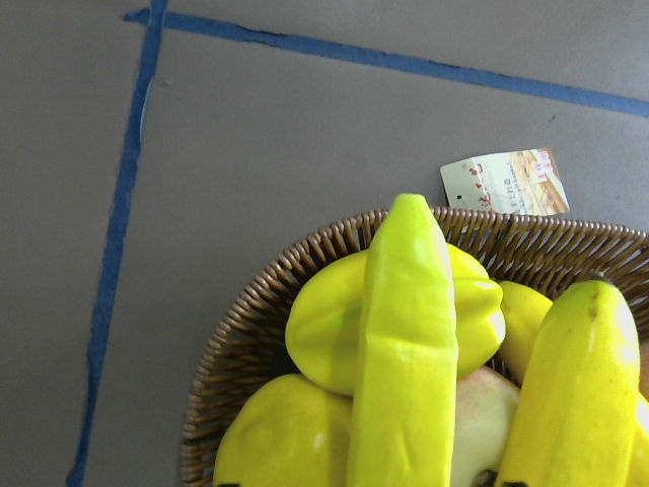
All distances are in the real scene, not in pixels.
1. need distance point x=445, y=94 to point x=499, y=408
No need to be exact.
180mm.
2. What's the additional depth of point x=61, y=351 compared with point x=483, y=423? No need to be exact.
55mm.
3. With point x=499, y=408 as zero, what's the depth of point x=197, y=280? No need to be exact.
62mm.
4. Measure the straight-line distance from point x=483, y=423 to point x=61, y=351. No need to be exact.
214mm.
5. Of point x=196, y=151 and point x=391, y=436, which has the smaller depth?
Point x=391, y=436.
6. what is distance of point x=445, y=94 to the camera
No need to be exact.
283mm.
7. Measure point x=196, y=151 to point x=391, y=436, straight line. No need to be exact.
183mm.
